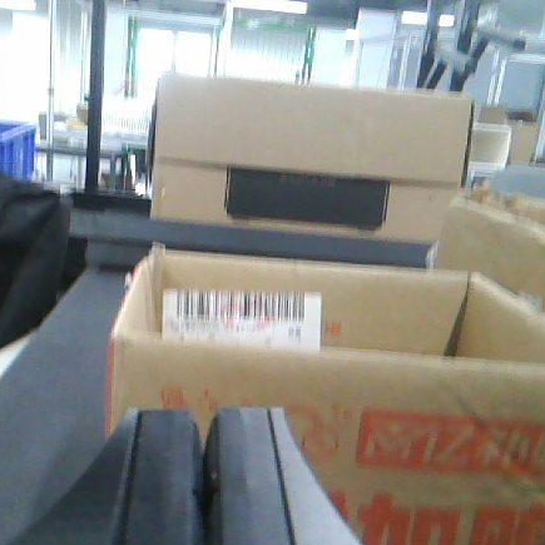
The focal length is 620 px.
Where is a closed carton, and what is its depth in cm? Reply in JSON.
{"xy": [307, 150], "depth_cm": 95.6}
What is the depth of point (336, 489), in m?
0.25
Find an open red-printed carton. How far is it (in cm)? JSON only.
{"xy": [457, 476], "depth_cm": 24.4}
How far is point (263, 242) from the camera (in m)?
0.97
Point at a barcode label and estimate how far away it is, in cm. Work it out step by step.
Pixel: (241, 320)
Endpoints: (163, 313), (320, 321)
Size in pixels = sqrt((320 - 163)^2 + (321 - 313)^2) = 157 px
Actual size ≈ 9.8 cm
Depth = focal length * actual size / size in pixels = 620 * 9.8 / 157 = 38.7 cm
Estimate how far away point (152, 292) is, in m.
0.38
